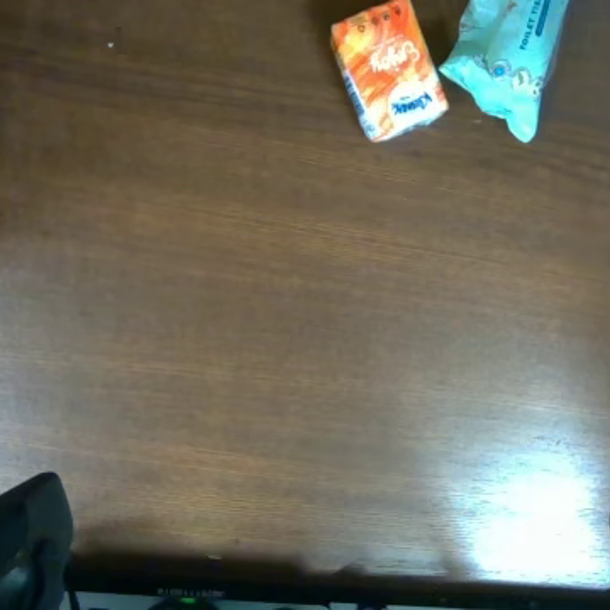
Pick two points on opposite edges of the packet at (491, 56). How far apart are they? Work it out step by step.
True size ≈ 6.4 cm
Endpoints: (455, 47), (551, 72)
Size in pixels = √((551 - 455)² + (72 - 47)²) = 99 px
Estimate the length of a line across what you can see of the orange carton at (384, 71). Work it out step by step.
True size ≈ 5.4 cm
Endpoints: (346, 86), (427, 56)
Size in pixels = √((427 - 346)² + (86 - 56)²) = 86 px
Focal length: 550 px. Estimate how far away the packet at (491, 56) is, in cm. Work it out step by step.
Depth = focal length × true size / size in pixels = 550 × 6.4 / 99 = 35.6 cm
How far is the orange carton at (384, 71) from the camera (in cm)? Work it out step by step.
Depth = focal length × true size / size in pixels = 550 × 5.4 / 86 = 34.5 cm
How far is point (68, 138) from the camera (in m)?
0.345
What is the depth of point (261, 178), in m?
0.366
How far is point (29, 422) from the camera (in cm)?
36.3
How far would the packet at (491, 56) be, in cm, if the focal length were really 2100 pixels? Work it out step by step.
Depth = focal length × true size / size in pixels = 2100 × 6.4 / 99 = 135.8 cm
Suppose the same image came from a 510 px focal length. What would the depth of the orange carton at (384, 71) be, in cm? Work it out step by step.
Depth = focal length × true size / size in pixels = 510 × 5.4 / 86 = 32.0 cm
